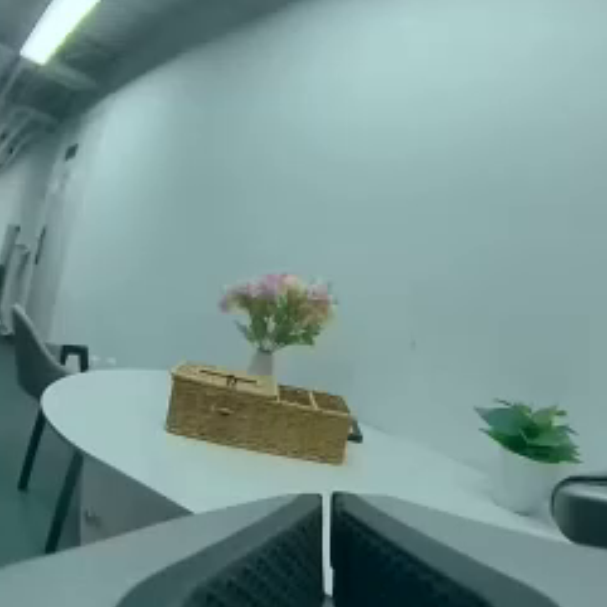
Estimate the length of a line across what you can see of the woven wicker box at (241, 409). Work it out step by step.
Real span ≈ 30.1 cm
Edge pixels: (172, 396), (347, 431)
Span in pixels = √((347 - 172)² + (431 - 396)²) = 178 px
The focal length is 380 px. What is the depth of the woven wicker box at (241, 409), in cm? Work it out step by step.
Distance = focal length · real span / span in pixels = 380 · 30.1 / 178 = 64.3 cm
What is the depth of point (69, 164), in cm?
287.5
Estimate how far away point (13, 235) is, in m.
3.182
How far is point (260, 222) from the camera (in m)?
1.256
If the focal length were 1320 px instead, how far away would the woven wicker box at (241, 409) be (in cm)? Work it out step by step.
Distance = focal length · real span / span in pixels = 1320 · 30.1 / 178 = 223.2 cm
